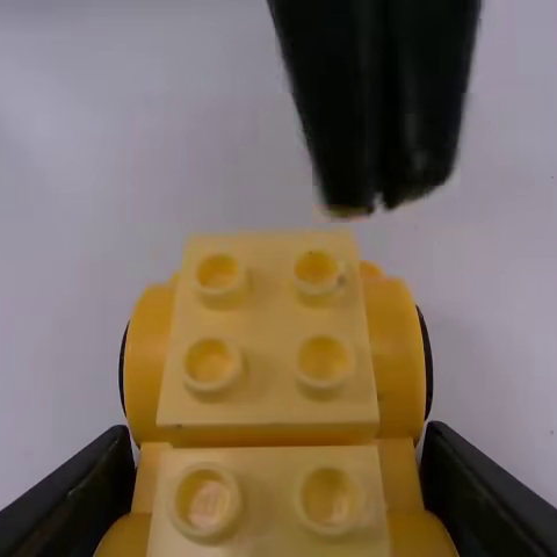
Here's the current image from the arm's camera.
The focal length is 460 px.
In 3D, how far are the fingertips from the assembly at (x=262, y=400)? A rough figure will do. approx. 34 mm
